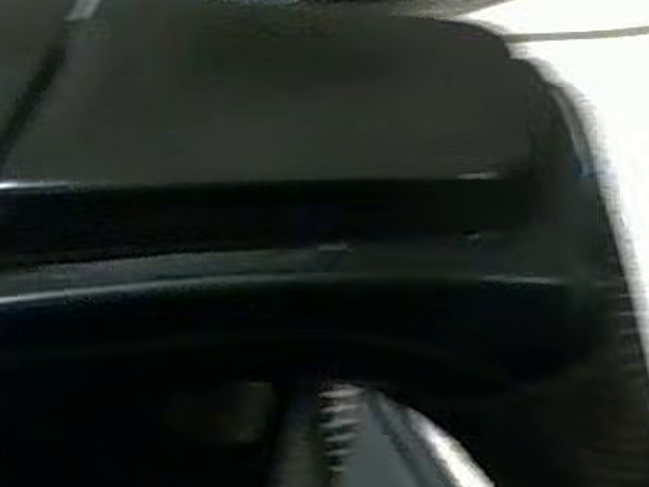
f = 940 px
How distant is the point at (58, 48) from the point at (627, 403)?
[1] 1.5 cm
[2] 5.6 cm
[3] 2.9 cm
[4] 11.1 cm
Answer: [2] 5.6 cm
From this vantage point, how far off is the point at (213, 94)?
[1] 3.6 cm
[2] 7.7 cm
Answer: [2] 7.7 cm
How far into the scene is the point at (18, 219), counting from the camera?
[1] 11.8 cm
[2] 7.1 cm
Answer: [2] 7.1 cm
